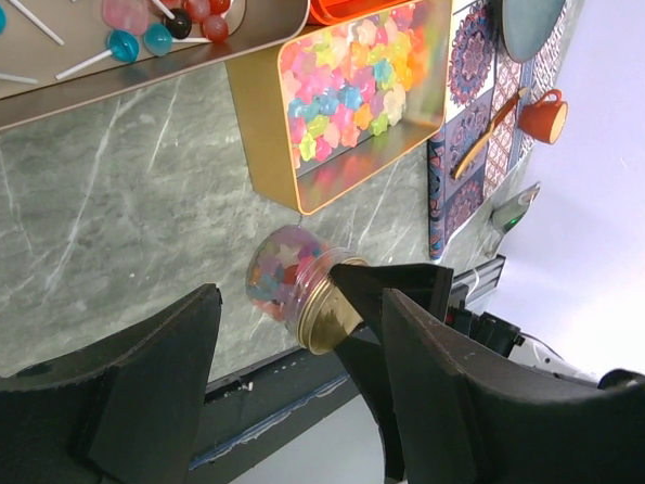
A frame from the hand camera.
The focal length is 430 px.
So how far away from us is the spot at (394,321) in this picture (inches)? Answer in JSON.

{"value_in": 5.0}

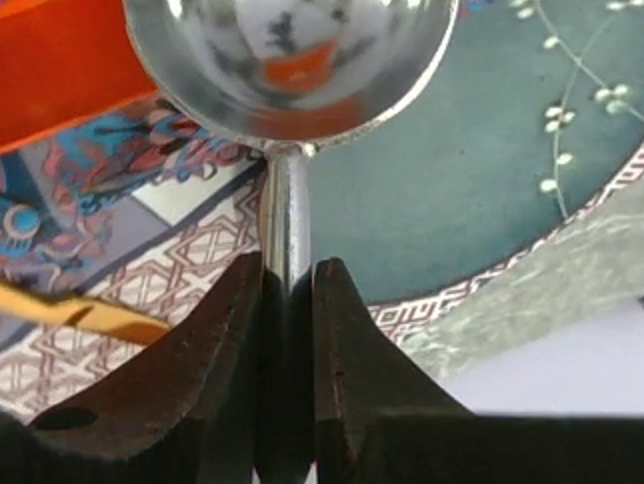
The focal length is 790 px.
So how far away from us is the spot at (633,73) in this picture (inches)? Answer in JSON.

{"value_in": 14.3}

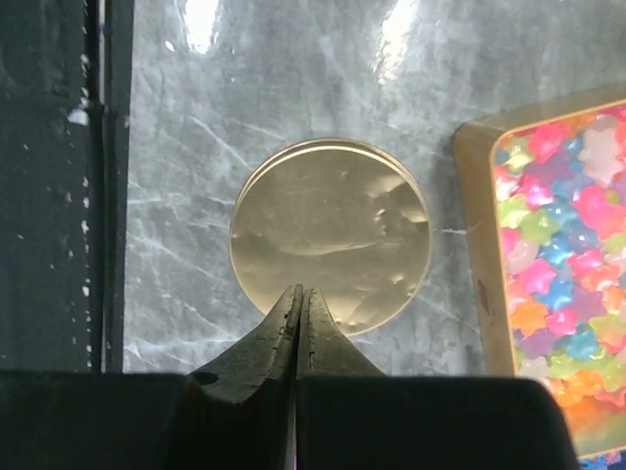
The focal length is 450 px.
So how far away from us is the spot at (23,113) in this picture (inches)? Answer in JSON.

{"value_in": 8.8}

